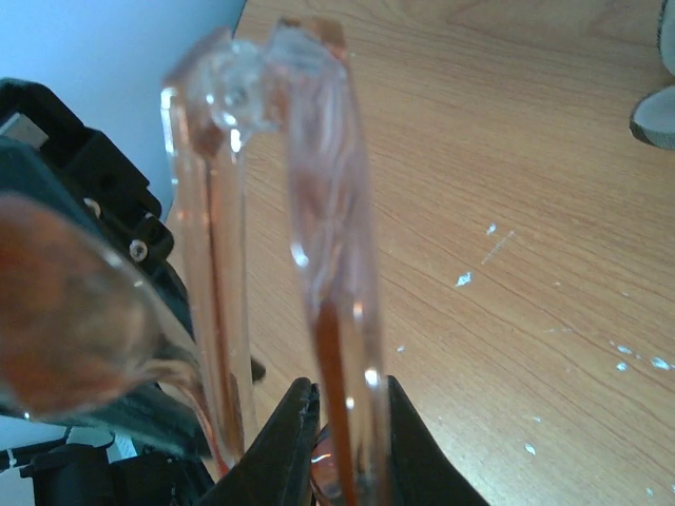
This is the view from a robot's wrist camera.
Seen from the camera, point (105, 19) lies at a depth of 0.49 m.
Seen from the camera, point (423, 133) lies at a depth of 0.32 m.
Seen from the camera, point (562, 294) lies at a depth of 0.24 m.
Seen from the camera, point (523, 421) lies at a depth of 0.25 m.
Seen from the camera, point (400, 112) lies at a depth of 0.34 m.
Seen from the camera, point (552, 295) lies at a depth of 0.24 m.
